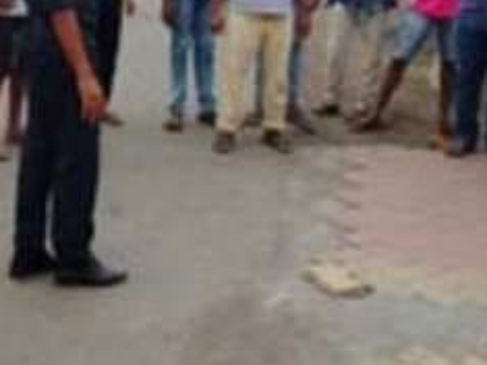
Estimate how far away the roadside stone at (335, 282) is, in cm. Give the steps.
Edges: (305, 270), (373, 292)
Real size ≈ 30.3 cm
Size in the image = √((373 − 305)² + (292 − 270)²) = 71 px
Focal length ≈ 1360 px
Distance = focal length × real size / size in the image = 1360 × 30.3 / 71 = 580.4 cm
